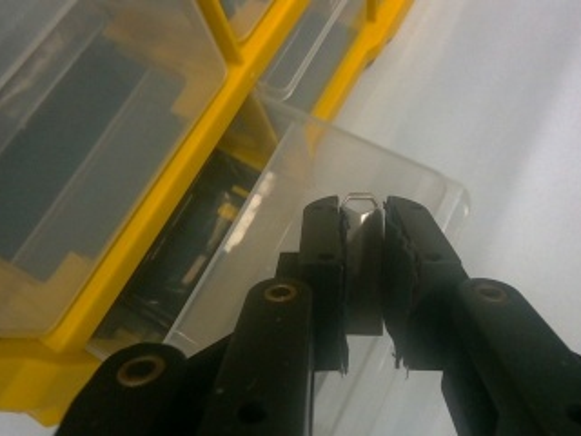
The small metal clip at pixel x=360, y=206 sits 9.1 cm from the camera.
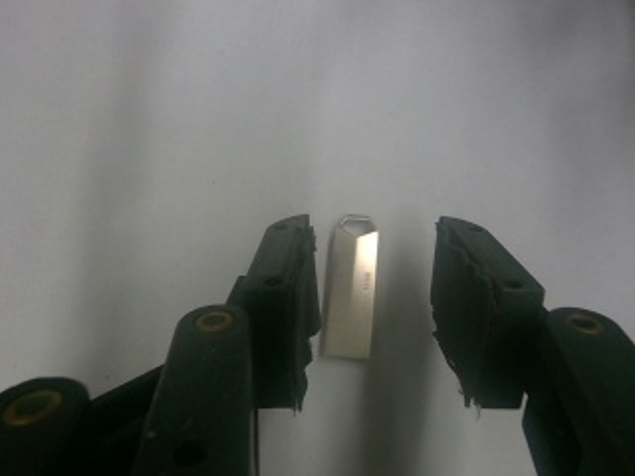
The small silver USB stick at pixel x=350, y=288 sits 11.8 cm from the camera.
